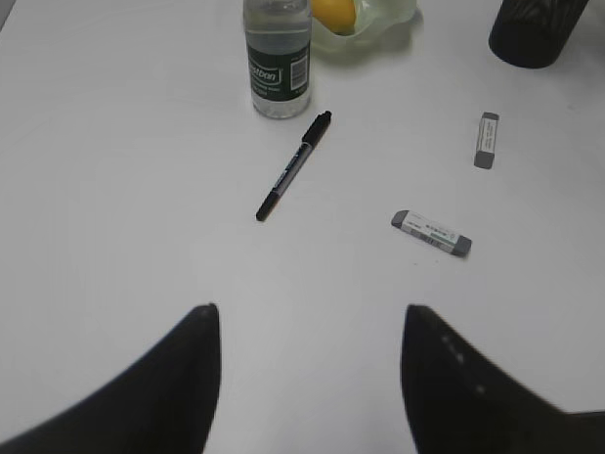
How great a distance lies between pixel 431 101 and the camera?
1.618ft

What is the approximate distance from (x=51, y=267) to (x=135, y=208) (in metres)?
0.078

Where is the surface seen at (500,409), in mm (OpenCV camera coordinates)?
(30, 28, 75)

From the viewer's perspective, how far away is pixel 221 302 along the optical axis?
366mm

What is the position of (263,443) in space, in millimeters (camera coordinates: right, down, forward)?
(-25, 138, 314)

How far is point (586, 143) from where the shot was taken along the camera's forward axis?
46.5 centimetres

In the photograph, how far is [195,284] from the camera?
1.228ft

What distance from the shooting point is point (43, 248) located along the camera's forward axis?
0.389 meters

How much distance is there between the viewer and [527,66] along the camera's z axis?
52.3 cm

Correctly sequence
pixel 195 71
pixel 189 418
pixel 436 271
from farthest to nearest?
pixel 195 71, pixel 436 271, pixel 189 418

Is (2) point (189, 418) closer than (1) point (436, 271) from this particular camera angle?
Yes

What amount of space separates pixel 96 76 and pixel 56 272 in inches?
9.17

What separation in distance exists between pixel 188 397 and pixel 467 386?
0.168 ft

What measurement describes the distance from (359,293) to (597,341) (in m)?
0.174

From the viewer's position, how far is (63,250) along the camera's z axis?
38.8 centimetres

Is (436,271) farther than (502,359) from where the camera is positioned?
Yes

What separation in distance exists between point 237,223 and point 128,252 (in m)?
0.090

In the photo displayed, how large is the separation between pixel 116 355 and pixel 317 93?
31.3 centimetres

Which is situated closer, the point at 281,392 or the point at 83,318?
the point at 281,392

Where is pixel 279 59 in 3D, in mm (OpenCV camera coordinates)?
(-20, -145, 412)

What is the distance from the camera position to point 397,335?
0.355 m

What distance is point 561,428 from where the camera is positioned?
0.232 ft

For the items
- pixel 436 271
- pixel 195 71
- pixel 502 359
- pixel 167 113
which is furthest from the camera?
pixel 195 71
